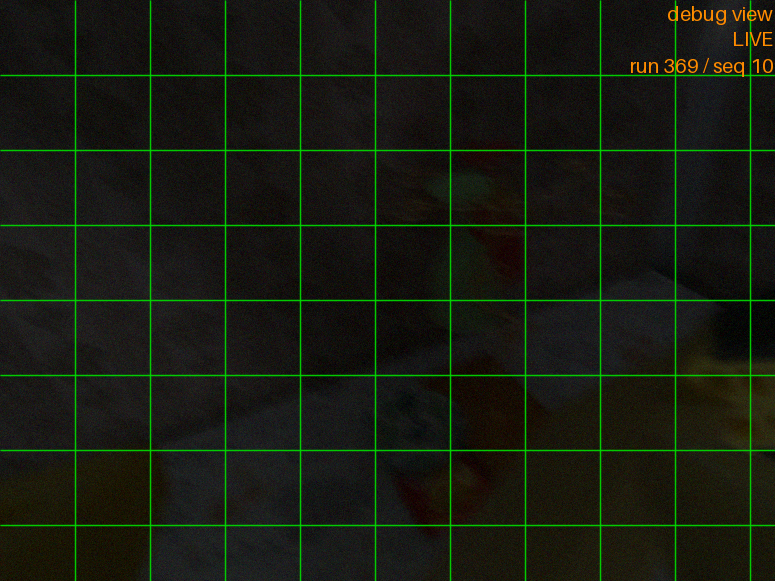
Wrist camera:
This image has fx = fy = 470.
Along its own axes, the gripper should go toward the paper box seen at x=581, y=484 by 3.0 in to the right and 3.3 in down.
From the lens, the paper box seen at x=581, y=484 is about 7.6 in away.
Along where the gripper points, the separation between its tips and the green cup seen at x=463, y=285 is 16.3 in.
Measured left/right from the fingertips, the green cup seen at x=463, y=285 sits 3.0 in to the right.
